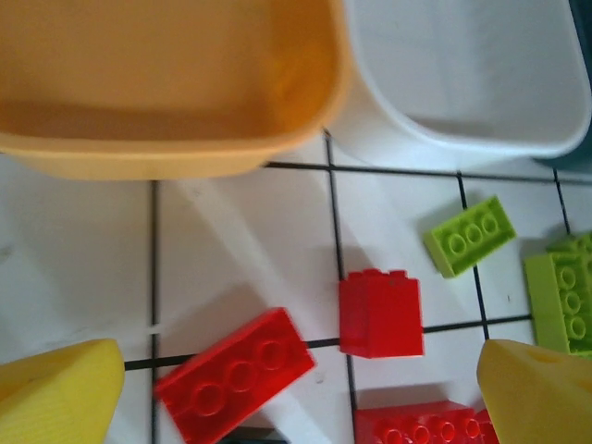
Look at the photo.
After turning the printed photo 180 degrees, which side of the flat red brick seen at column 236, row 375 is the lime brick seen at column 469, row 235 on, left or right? Left.
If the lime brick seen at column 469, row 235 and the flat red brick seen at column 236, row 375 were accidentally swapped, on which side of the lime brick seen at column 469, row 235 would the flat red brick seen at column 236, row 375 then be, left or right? Right.
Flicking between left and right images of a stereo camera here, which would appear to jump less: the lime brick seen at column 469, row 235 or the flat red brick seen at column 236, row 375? The lime brick.
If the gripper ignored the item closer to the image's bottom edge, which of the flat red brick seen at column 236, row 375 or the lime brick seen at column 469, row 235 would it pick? The lime brick.
